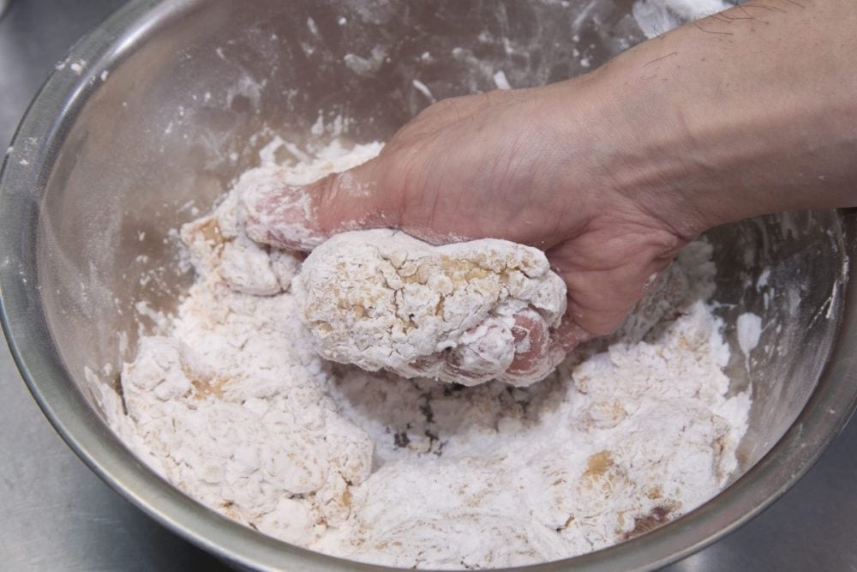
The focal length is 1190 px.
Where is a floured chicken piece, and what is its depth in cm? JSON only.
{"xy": [434, 307], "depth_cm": 34.8}
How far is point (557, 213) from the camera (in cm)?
36.9
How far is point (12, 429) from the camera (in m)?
0.43
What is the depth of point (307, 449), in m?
0.38
